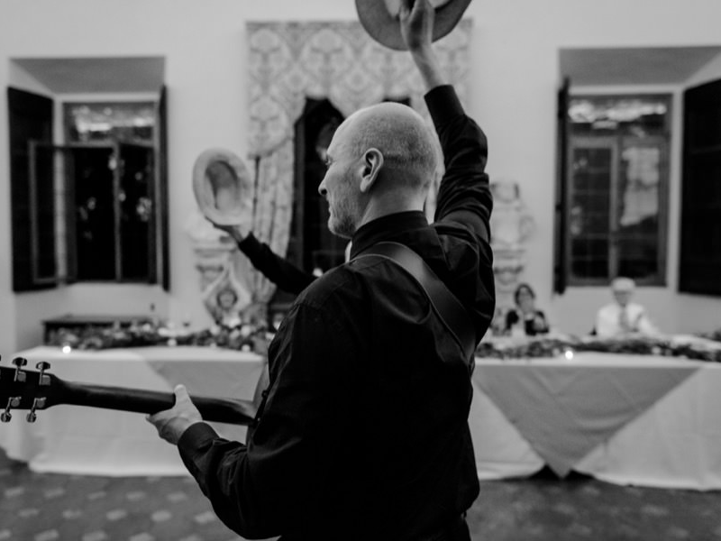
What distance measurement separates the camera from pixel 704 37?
6.45 meters

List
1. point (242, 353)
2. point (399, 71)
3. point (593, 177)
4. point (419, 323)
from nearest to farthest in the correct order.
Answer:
point (419, 323)
point (242, 353)
point (399, 71)
point (593, 177)

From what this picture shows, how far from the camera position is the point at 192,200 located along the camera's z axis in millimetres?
6752

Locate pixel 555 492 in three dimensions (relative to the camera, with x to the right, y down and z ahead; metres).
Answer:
(1.14, 1.30, 3.68)

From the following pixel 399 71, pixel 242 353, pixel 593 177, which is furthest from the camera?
pixel 593 177

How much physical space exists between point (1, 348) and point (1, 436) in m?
2.92

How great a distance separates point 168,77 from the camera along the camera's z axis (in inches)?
261

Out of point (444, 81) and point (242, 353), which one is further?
point (242, 353)

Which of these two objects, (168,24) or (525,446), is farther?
(168,24)

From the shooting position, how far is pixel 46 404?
47.4 inches

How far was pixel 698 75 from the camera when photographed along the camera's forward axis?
23.0ft

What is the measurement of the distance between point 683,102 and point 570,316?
277cm

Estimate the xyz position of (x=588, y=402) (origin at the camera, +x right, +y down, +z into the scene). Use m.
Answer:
(1.37, 0.79, 3.77)

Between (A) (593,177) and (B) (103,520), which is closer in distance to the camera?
(B) (103,520)

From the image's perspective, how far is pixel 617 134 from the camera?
748cm

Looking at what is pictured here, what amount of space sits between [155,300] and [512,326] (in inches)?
178

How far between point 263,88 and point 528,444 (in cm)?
447

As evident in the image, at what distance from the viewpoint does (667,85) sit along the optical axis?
7339 millimetres

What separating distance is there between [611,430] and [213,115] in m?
4.97

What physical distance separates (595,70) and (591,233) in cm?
188

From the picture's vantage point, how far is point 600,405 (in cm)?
377

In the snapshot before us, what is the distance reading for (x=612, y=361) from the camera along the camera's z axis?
153 inches

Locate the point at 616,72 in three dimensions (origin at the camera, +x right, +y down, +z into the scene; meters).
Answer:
(2.91, -2.24, 7.14)
